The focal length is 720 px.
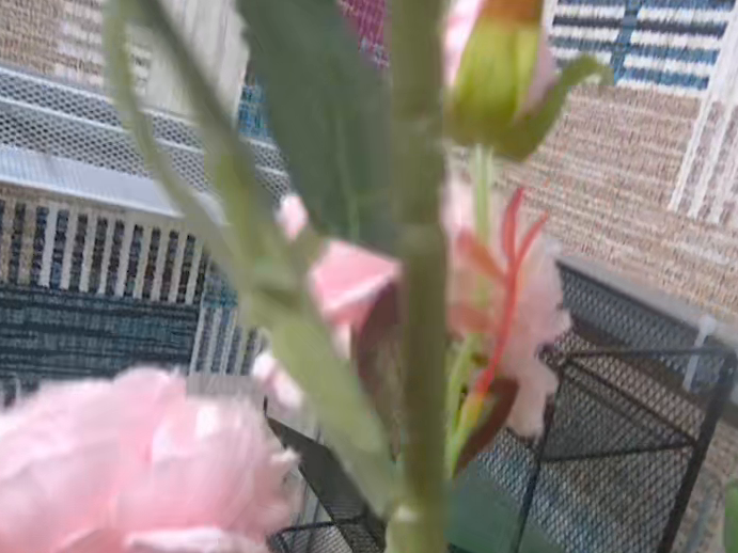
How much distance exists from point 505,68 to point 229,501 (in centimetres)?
8.9

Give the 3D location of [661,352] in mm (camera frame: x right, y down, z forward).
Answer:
(165, 41, 393)

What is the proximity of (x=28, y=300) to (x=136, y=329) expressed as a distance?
0.291ft

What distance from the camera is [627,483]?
41.4 cm

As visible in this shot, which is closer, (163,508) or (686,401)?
(163,508)

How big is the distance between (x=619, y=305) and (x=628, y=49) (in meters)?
0.173

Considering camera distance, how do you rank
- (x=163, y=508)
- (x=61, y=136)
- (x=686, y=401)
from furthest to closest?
(x=61, y=136) → (x=686, y=401) → (x=163, y=508)

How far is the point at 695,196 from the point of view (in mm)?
436

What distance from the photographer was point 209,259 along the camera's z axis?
67.4cm

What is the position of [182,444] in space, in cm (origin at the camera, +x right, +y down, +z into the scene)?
(-3.4, 3.0, 13.3)

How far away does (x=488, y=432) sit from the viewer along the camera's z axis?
5.76 inches

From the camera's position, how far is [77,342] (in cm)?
64.1

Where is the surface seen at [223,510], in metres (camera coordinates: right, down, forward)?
(-0.027, 0.041, 0.133)

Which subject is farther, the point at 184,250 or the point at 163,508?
the point at 184,250

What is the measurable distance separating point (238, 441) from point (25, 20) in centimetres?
52.1

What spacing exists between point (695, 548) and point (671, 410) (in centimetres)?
8.6

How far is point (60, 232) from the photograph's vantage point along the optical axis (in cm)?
61.2

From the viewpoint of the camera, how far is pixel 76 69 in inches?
23.19

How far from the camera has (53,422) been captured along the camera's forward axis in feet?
0.422

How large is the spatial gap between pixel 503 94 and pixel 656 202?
1.202ft

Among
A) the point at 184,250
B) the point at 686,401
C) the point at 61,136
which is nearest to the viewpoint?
the point at 686,401

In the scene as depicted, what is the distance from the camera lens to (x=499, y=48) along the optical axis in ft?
0.425

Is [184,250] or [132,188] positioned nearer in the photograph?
[132,188]
